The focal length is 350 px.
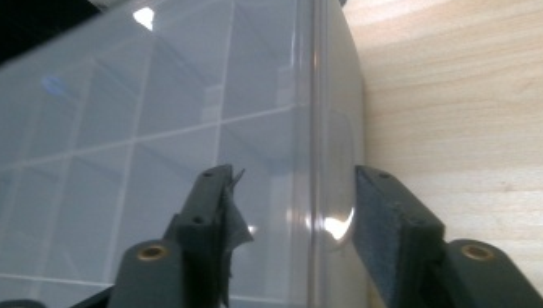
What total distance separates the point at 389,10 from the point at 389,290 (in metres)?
0.168

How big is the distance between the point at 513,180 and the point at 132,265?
5.94 inches

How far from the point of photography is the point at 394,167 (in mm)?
173

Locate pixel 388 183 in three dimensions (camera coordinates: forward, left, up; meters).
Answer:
(0.089, -0.029, -0.008)

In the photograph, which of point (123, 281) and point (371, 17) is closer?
point (123, 281)

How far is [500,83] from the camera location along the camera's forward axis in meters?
0.161

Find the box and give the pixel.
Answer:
(119, 136)

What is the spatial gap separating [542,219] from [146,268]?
149mm

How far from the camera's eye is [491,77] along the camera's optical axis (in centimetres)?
16.3

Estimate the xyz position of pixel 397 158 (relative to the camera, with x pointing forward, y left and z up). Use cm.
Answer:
(17.3, -6.1, -0.2)

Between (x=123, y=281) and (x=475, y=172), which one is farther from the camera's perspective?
(x=475, y=172)

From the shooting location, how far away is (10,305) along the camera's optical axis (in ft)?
0.184

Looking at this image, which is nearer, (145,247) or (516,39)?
(145,247)

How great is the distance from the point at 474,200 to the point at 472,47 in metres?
0.073

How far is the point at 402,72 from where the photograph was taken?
0.607ft

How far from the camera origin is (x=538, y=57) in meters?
0.157

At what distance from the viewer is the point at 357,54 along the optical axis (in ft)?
0.621

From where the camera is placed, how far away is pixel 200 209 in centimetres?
7.8
